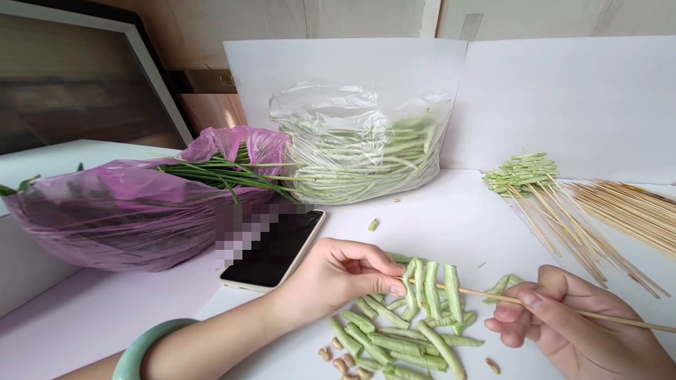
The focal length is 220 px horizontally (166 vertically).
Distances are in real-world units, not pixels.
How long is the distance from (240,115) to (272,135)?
0.322 metres

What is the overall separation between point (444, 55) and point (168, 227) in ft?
1.846

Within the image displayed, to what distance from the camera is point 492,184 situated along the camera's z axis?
407 mm

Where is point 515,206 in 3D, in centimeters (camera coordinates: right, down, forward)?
(32.7, 4.3, 37.4)

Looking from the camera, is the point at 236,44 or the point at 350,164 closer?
the point at 350,164

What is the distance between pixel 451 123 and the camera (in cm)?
44.0

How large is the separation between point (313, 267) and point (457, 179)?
0.432 metres

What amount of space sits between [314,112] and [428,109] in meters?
0.203

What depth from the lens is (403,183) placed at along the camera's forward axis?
386 millimetres

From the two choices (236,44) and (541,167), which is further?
(236,44)

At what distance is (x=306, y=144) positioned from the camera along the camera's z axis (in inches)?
14.12

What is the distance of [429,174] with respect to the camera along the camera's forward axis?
0.430 meters

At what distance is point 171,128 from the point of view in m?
0.602

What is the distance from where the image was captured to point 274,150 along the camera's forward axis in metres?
0.362

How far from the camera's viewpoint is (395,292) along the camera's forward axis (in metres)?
0.187

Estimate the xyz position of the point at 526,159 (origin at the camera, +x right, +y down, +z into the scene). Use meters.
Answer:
(0.344, -0.072, 0.352)

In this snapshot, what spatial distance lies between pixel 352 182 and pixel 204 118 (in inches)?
21.23

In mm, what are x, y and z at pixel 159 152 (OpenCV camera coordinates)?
(-294, -86, 383)

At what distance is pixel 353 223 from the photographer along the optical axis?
368 mm

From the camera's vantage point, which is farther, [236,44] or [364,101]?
[236,44]

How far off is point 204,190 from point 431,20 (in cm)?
52.5
